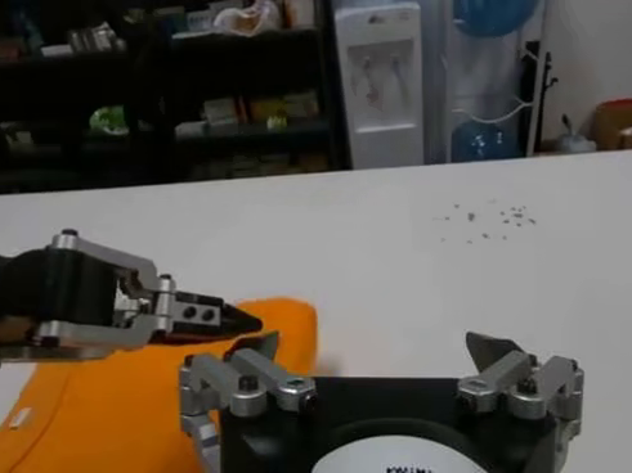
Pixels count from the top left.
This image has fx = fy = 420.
In this picture, how far from the camera is the small white tag at (22, 418) (centimetres)?
35.7 cm
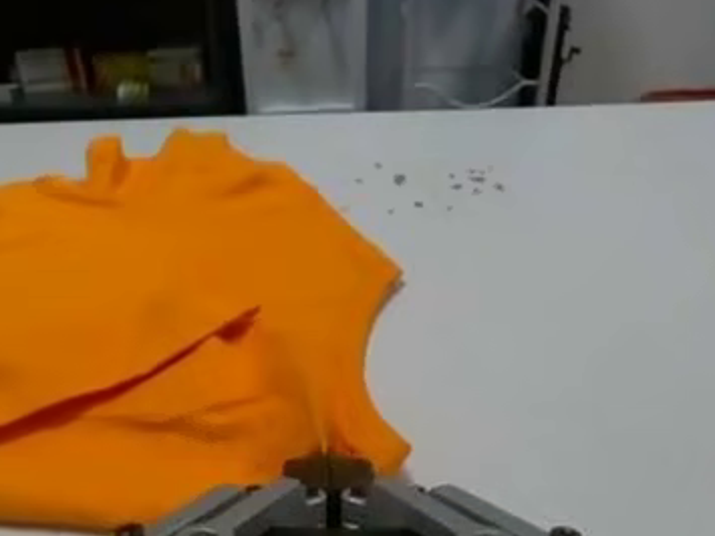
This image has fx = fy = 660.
In this picture, how far from the camera is point (323, 343) (centimetres)?
32.0 cm
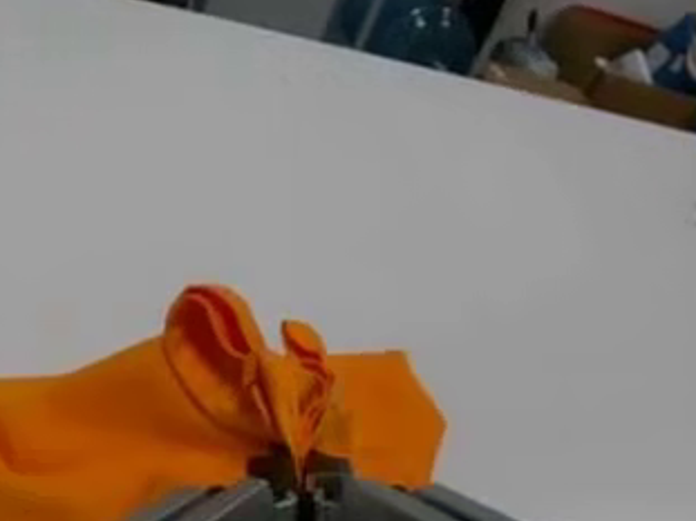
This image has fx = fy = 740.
In this picture, how far from the camera is point (146, 70) (centimetres)?
51.7 cm
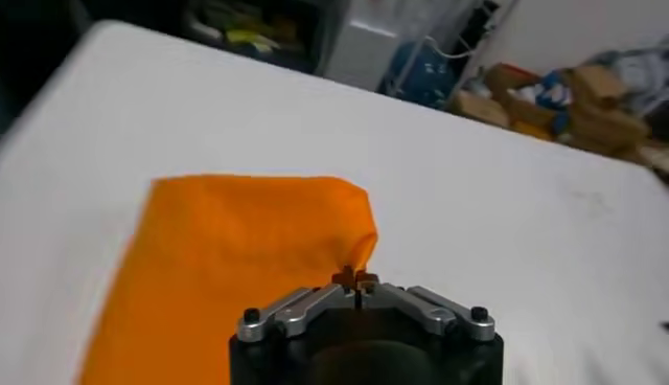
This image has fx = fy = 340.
In this picture, how far from the camera is the T-shirt at (230, 251) (centimetres)?
29.0 cm
